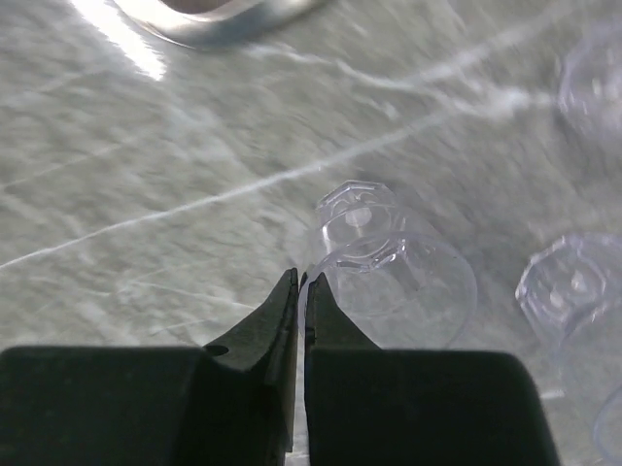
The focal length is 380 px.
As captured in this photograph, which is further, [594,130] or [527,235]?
[527,235]

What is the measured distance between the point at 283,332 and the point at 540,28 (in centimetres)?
17.0

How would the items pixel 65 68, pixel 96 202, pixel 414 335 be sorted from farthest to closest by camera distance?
1. pixel 414 335
2. pixel 96 202
3. pixel 65 68

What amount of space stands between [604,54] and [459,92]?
6.4 centimetres

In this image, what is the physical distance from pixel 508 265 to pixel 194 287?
7.32 inches

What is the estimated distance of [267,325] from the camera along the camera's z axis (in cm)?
8.9

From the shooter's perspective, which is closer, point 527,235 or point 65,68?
point 65,68

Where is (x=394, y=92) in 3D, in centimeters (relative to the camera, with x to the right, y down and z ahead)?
(3.5, -6.4, 17.6)

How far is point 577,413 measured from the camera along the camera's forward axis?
28.9 cm

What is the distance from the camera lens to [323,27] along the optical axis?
0.16 metres

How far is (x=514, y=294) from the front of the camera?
233 mm

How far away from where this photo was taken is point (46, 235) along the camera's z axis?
21.2 cm

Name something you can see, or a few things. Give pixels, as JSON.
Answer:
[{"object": "clear glass", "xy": [389, 257]}]

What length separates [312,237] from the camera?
21.2cm

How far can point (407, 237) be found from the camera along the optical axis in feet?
0.69

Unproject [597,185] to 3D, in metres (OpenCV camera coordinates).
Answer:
(0.146, -0.024, 0.199)

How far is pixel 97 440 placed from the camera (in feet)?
0.10

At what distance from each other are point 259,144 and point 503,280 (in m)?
0.16
